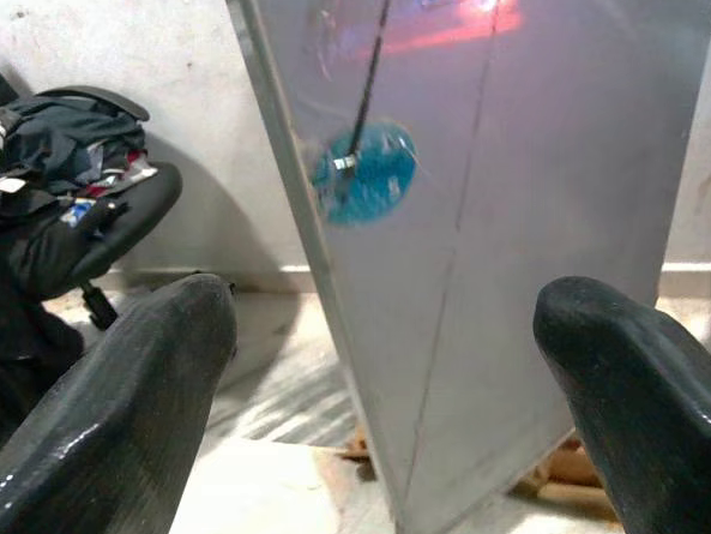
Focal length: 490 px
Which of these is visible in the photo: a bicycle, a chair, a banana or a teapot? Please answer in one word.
Chair
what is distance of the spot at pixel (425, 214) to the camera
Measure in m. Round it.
0.36
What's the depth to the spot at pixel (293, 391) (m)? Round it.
1.18
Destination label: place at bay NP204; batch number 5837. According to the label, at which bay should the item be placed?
Bay NP204
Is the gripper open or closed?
It is open
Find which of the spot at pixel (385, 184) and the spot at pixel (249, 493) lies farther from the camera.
spot at pixel (249, 493)
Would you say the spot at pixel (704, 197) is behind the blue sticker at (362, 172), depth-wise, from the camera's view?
Yes
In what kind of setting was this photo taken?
Indoors, in a room
